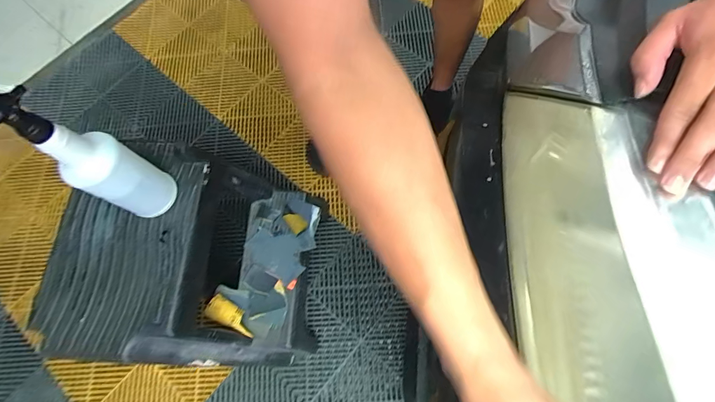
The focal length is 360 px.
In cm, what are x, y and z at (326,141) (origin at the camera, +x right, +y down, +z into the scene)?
(-2.1, -4.1, 24.7)

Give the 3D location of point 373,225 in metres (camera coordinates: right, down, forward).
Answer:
(0.011, 0.017, 0.254)

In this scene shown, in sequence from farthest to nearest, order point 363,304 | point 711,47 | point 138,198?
point 363,304 → point 138,198 → point 711,47

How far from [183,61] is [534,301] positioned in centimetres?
134.8

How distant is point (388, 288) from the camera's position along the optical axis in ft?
3.175

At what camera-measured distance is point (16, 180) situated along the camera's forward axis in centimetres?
111.1

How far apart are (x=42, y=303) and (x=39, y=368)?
53.2cm

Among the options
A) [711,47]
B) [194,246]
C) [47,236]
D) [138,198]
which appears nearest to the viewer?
[711,47]

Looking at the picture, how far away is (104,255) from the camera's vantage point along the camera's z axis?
0.621 metres

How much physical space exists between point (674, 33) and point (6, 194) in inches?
60.17

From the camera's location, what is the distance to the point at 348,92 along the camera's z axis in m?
0.241

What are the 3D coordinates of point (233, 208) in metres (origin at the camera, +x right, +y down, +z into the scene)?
(-0.345, 0.020, 1.012)

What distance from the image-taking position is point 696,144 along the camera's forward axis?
258mm

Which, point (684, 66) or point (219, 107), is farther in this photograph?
point (219, 107)

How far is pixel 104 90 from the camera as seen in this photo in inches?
48.20

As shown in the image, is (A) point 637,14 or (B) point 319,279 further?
(B) point 319,279

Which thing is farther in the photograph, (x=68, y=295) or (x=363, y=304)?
(x=363, y=304)

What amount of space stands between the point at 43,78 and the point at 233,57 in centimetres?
63.9

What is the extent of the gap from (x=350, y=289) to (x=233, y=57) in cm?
90.2

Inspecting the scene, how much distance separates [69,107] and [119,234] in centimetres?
82.4

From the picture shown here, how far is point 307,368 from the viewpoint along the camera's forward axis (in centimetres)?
90.8

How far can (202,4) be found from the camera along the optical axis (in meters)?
1.348

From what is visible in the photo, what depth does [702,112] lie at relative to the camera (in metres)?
0.262
